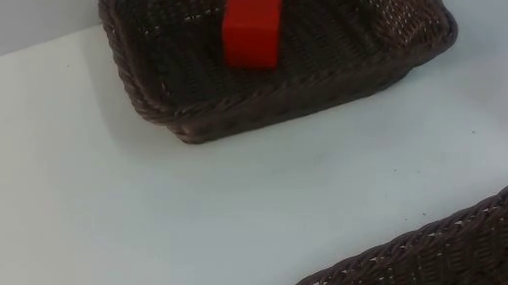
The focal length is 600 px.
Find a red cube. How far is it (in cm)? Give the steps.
Position in the image: (252, 28)
Endpoints: (221, 28), (278, 31)
Apparent size = sqrt((278 - 221)^2 + (31 - 28)^2) = 57 px
Actual size: about 5.1 cm
Distance = focal length * actual size / apparent size = 600 * 5.1 / 57 = 53.7 cm
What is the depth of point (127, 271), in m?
0.48
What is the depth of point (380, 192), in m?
0.52
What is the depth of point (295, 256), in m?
0.49
